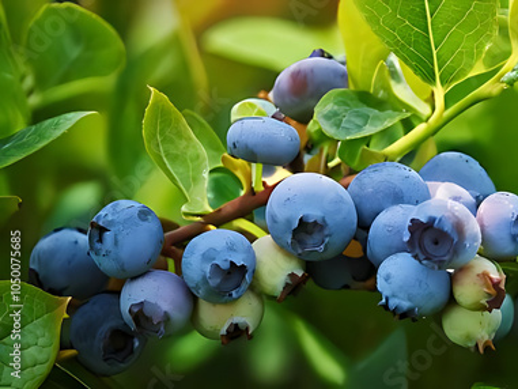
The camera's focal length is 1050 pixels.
The real-world width of the blueberry near (312, 216) is close to 0.015 m.
The real-world distance between the green leaf near (268, 41) and the unripe pale green berry near (229, 317) is approximately 0.102 m.
The longest measurement of the unripe pale green berry near (229, 317) is around 0.012 m.
From the lens, the leaf stem near (449, 112) is about 0.196 m away.
From where the picture was taken, the unripe pale green berry near (229, 317) is about 0.178 m away.
